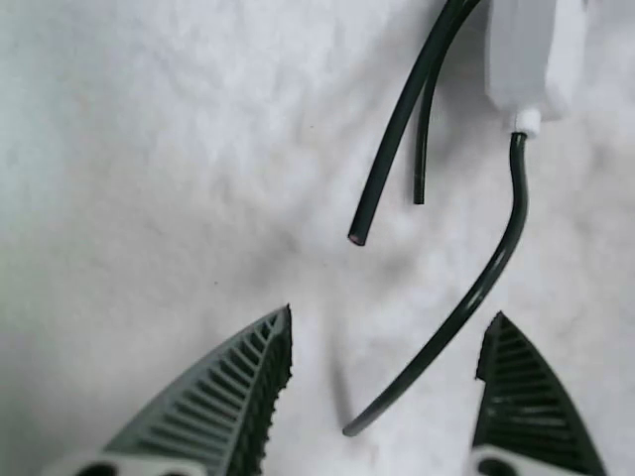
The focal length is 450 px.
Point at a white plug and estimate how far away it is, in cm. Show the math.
Pixel: (534, 59)
Edge pixels: (486, 66), (582, 69)
Span in pixels = sqrt((582 - 486)^2 + (69 - 66)^2) = 96 px
True span ≈ 2.5 cm
Depth = focal length * true span / span in pixels = 450 * 2.5 / 96 = 11.7 cm
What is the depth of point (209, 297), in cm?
15.9
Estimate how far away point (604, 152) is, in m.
0.147
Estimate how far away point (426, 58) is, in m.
0.130
